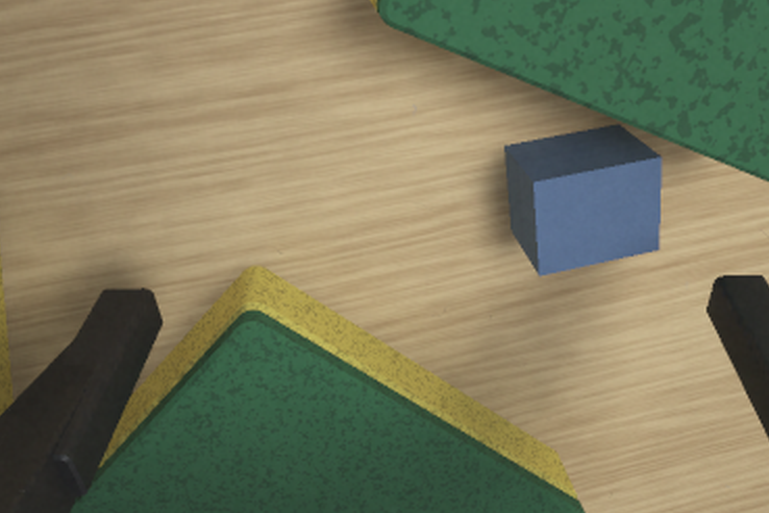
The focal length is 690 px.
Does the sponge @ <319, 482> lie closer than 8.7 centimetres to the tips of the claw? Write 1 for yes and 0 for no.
1

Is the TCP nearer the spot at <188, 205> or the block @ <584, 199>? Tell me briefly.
The block @ <584, 199>.

